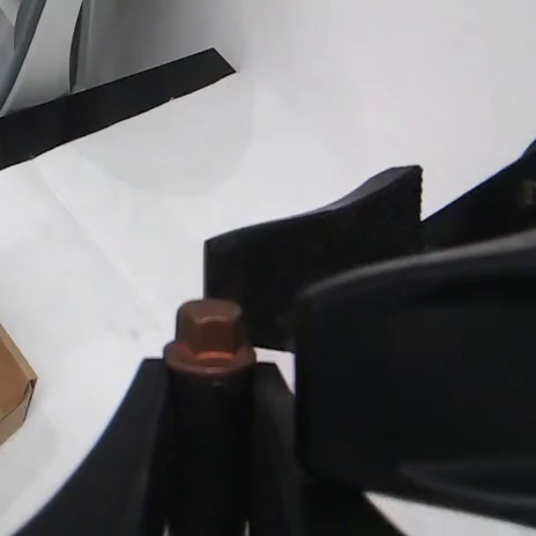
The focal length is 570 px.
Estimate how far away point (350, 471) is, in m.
0.073
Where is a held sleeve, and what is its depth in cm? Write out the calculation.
Location: (206, 479)
Opposite edges: (171, 417), (252, 417)
Apparent size = 252 - 171 = 81 px
Actual size ≈ 1.4 cm
Depth = focal length × actual size / apparent size = 570 × 1.4 / 81 = 9.9 cm
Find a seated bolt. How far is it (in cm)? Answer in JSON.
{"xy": [206, 329], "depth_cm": 10.2}
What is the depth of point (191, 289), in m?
0.471
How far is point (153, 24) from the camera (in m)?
0.735
